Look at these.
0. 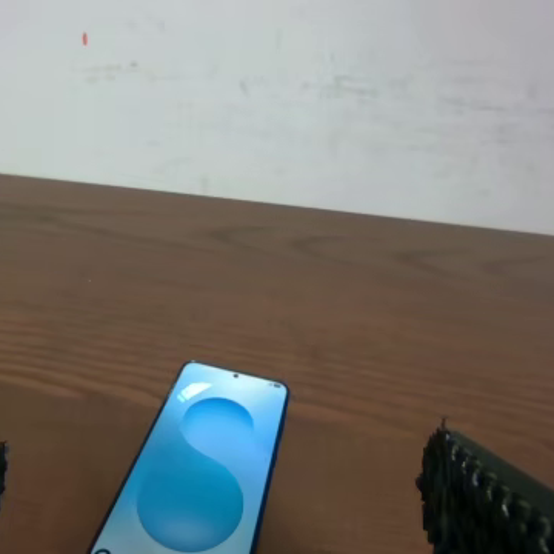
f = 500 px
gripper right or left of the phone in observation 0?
Right
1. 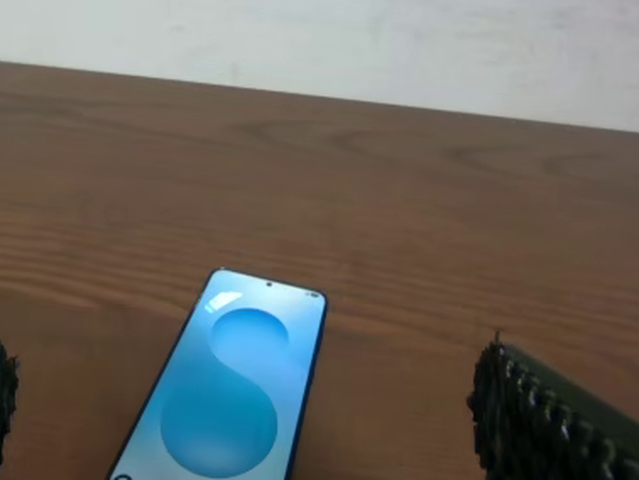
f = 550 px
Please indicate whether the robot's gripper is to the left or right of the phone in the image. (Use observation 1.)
Right
